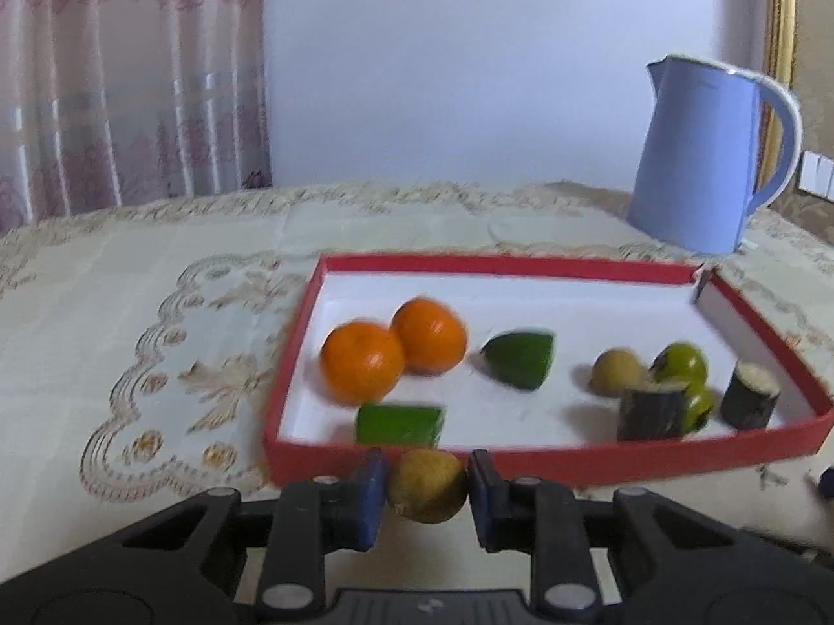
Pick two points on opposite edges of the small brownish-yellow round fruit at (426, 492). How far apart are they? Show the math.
True size ≈ 2.2 cm
Opposite edges: (420, 522), (436, 450)
Size in pixels = √((436 - 420)² + (522 - 450)²) = 74 px
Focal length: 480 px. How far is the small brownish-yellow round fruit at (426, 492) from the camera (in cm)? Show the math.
Distance = focal length · true size / size in pixels = 480 · 2.2 / 74 = 14.3 cm
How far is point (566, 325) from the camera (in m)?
0.333
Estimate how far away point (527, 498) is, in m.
0.098
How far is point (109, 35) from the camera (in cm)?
63.1
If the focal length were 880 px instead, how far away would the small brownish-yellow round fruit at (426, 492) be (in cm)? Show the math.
Distance = focal length · true size / size in pixels = 880 · 2.2 / 74 = 26.2 cm
